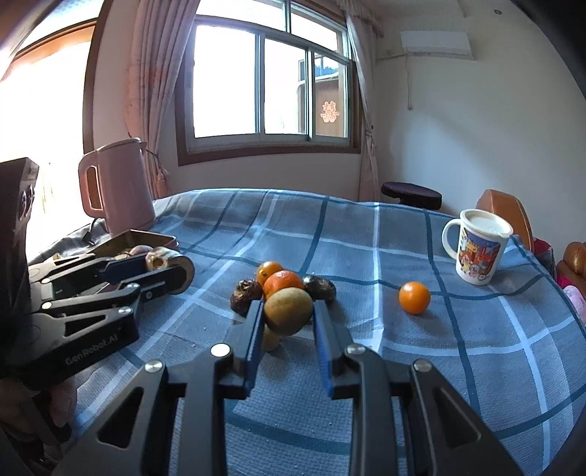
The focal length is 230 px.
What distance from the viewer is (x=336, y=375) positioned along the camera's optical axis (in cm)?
6.7

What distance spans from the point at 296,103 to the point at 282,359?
1.971 m

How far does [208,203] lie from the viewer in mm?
493

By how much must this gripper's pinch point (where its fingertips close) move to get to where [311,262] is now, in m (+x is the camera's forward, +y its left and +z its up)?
(0.203, -0.037, 0.019)

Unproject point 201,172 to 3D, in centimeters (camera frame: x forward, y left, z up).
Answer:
(122.3, 51.0, 47.2)

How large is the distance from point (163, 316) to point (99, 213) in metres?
0.409

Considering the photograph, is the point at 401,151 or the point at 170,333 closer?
the point at 170,333

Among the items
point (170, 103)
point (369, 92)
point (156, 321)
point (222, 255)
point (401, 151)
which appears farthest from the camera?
point (401, 151)

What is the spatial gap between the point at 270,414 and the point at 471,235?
13.01 inches

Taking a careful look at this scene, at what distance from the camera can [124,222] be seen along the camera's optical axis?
0.425 meters

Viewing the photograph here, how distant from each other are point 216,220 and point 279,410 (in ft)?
1.300

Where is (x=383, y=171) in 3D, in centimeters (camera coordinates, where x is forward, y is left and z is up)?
(236.8, -116.0, 94.6)

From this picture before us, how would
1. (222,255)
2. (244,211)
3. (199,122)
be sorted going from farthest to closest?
(199,122) → (244,211) → (222,255)

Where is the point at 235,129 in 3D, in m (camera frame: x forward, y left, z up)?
(1.369, 0.350, 0.840)

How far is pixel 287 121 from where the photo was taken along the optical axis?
1.628 m

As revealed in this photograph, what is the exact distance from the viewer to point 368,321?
0.698 feet

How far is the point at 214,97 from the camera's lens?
115.6cm

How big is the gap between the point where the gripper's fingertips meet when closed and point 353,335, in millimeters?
107

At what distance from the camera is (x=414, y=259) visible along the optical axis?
13.09 inches

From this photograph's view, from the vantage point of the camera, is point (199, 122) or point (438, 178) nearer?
point (199, 122)

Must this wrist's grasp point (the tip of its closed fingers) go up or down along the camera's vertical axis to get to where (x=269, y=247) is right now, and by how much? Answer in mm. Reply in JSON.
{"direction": "up", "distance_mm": 42}

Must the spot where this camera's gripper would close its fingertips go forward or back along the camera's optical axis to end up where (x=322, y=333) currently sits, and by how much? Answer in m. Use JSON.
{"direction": "back", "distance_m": 0.041}

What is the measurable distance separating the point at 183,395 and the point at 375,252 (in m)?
0.346

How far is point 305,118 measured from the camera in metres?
1.713

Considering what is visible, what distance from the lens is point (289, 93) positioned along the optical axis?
1.524 m

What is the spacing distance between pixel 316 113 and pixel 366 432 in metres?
2.226
